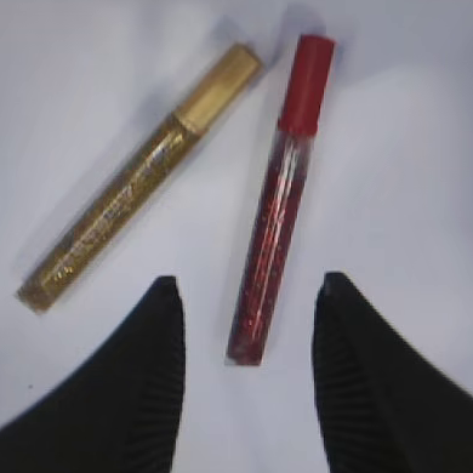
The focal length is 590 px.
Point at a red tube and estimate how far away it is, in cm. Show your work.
Position in the image: (279, 200)
Edges: (261, 196), (299, 205)
Apparent span = sqrt((299 - 261)^2 + (205 - 196)^2) = 39 px
Physical span ≈ 1.3 cm
Depth = focal length * physical span / apparent span = 590 * 1.3 / 39 = 19.7 cm
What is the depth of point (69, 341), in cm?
24.2
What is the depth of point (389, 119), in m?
0.20
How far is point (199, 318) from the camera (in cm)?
23.4
